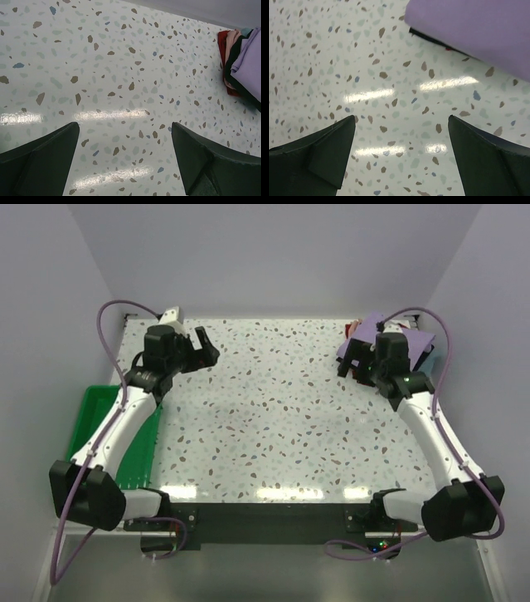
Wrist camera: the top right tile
What left-right shift would put the TCP in line with the purple t-shirt @ (473,28)? Use a full sentence.
Answer: Relative to the jaws, the side-to-side position of the purple t-shirt @ (473,28) is 104 mm right.
Approach-axis distance from fingertips to the purple t-shirt @ (473,28), please. Use a full sentence.
Answer: Measured along the approach axis, the fingertips are short of the purple t-shirt @ (473,28) by 149 mm.
